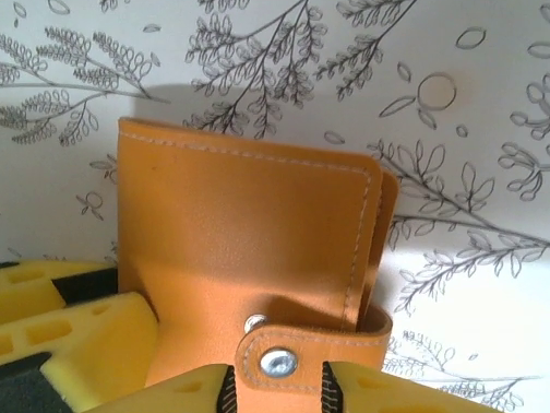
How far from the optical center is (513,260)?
11.5 centimetres

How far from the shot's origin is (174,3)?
4.51 inches

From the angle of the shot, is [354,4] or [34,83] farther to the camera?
[34,83]

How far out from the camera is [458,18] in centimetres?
10.1

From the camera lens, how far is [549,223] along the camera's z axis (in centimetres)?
11.0

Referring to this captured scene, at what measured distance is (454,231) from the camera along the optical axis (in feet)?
0.382

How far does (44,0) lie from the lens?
4.83 inches

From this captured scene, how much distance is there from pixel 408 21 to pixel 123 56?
0.078 m

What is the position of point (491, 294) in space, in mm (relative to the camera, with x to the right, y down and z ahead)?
(61, 25, 120)

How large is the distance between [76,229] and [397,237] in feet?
0.348

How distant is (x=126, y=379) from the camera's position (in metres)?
0.110

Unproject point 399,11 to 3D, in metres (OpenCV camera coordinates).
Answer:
(0.030, -0.047, 0.103)

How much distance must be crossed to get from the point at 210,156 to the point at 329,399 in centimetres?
6.3

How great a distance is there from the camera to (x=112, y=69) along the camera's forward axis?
12.4 cm

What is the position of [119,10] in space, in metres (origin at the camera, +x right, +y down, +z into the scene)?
(-0.043, -0.054, 0.119)

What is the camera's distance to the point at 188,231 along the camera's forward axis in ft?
0.376

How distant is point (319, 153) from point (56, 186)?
0.093 metres

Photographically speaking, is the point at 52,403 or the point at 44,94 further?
the point at 44,94

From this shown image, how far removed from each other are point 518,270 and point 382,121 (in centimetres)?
5.6
